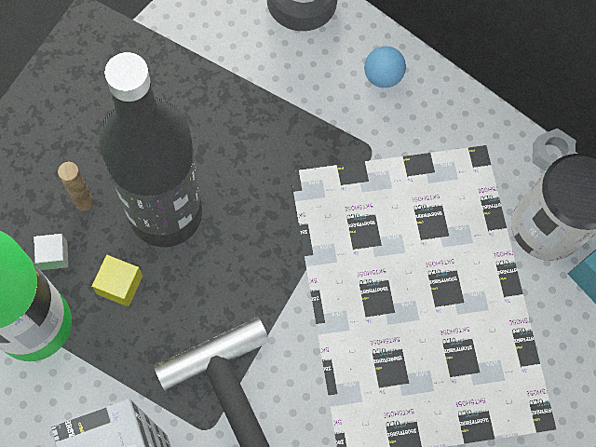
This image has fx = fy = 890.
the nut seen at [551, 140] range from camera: 0.938 meters.
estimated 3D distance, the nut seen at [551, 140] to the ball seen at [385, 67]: 0.191 meters.
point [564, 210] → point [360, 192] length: 0.209 meters.
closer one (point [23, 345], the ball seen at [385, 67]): Point [23, 345].
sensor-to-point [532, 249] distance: 0.892 meters.
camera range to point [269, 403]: 0.849 meters.
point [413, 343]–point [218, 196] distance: 0.246 meters.
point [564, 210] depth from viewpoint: 0.808 meters.
